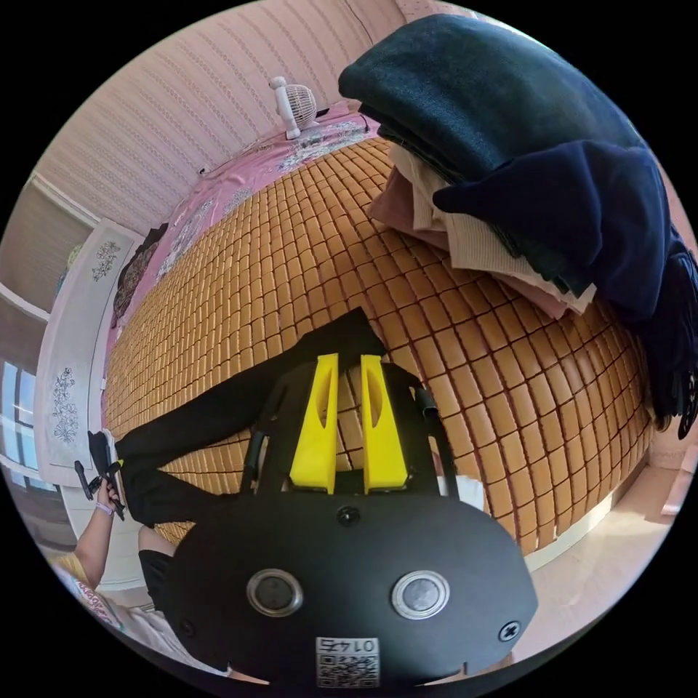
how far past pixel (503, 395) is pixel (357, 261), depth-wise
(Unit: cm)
approx. 7.4 cm
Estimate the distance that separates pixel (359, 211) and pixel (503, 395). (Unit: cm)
approx. 26.9 cm
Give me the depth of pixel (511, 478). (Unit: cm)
approx. 11.8 cm
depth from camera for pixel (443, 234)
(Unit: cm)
approx. 16.2 cm
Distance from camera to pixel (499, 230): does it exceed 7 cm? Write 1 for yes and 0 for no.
1
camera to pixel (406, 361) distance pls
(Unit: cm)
approx. 17.0 cm
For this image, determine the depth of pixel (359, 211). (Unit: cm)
approx. 23.3 cm
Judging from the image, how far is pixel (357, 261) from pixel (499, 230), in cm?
approx. 14.6 cm
